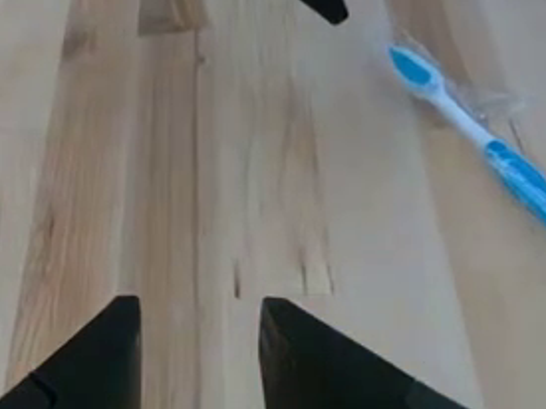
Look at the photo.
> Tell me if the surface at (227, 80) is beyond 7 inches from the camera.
yes
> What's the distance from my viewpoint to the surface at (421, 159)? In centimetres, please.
about 29.4 centimetres
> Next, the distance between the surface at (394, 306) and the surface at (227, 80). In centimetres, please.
about 14.1 centimetres
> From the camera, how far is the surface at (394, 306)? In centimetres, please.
about 25.6 centimetres
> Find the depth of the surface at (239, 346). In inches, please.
about 9.8 inches
